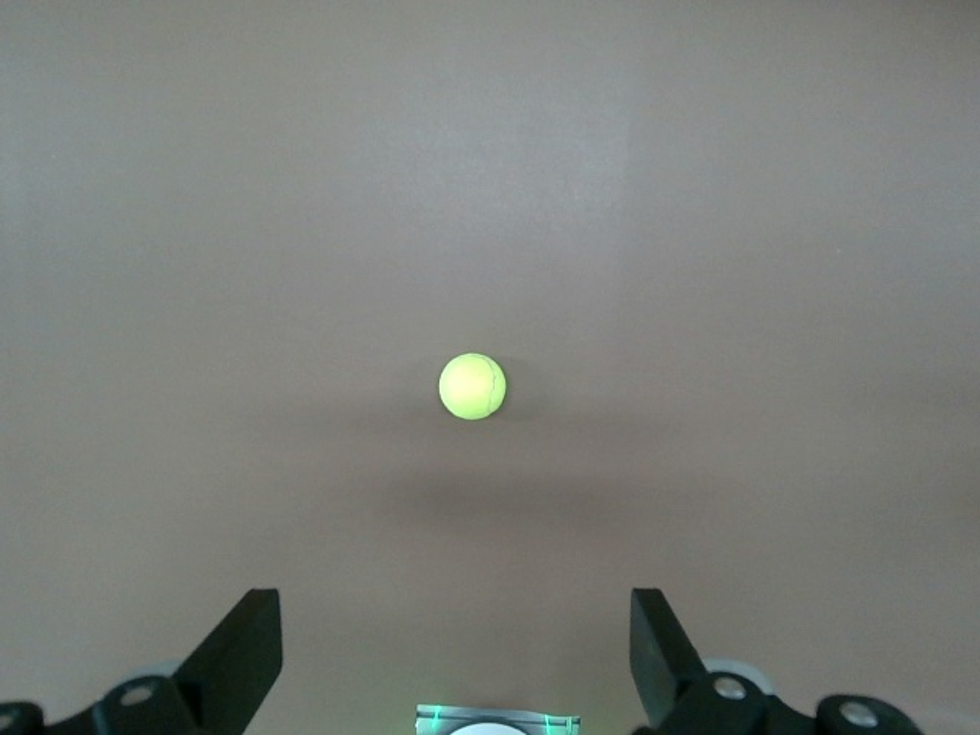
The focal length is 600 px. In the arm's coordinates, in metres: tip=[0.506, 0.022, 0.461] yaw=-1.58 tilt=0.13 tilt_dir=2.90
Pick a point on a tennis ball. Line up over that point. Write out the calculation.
Tennis ball: pixel (470, 382)
Where the gripper would land: (498, 339)
Offset right in the picture ~ -0.025 m
Offset up in the picture ~ -0.032 m
Picture right, in the arm's axes = (cos(yaw), sin(yaw)) = (cos(-1.58), sin(-1.58)) = (-0.009, -1.000)
Picture up, in the arm's axes = (-sin(yaw), cos(yaw)) = (1.000, -0.009)
Move = offset right * picture right + offset up * picture up = -0.025 * (-0.009, -1.000) + (-0.032) * (1.000, -0.009) = (-0.032, 0.025) m
New position = tip + move = (0.506, 0.022) + (-0.032, 0.025) = (0.474, 0.047) m
Distance to move = sqrt((-0.032)**2 + 0.025**2) = 0.041 m
Lined up before the move (within 0.02 m)? 0.041 >= 0.02, so no
